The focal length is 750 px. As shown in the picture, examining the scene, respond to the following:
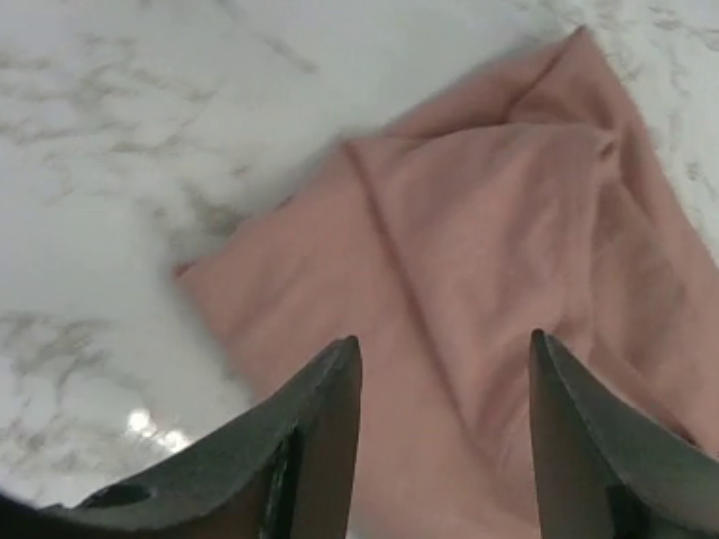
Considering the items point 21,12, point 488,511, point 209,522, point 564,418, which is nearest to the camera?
point 209,522

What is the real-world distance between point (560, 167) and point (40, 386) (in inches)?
8.61

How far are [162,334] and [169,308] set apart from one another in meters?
0.01

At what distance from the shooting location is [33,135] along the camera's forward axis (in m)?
0.29

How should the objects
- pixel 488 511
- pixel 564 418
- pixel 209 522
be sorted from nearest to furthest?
pixel 209 522 → pixel 564 418 → pixel 488 511

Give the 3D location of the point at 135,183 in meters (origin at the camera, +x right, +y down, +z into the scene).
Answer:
(-0.087, -0.034, 0.303)

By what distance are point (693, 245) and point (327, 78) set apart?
0.19m

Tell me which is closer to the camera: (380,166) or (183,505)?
(183,505)

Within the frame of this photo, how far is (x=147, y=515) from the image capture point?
2.58 inches

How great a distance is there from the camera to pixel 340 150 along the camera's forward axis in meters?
0.31

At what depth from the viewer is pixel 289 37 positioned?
312 mm

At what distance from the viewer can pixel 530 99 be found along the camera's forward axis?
32.5cm

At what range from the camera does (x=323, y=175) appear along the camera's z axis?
11.99 inches

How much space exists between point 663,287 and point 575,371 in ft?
0.75

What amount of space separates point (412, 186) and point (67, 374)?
15.3 centimetres

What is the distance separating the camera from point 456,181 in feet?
0.97

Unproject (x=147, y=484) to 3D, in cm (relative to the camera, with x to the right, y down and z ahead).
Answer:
(-2.2, 2.3, 8.1)

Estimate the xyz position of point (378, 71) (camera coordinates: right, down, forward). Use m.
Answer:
(0.009, -0.086, 0.322)

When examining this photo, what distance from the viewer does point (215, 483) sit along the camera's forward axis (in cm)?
8.0

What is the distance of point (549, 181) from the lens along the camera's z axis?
0.956 ft

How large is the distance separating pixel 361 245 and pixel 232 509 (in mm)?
237

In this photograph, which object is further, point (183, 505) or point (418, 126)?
point (418, 126)

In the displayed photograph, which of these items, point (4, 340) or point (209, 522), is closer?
point (209, 522)
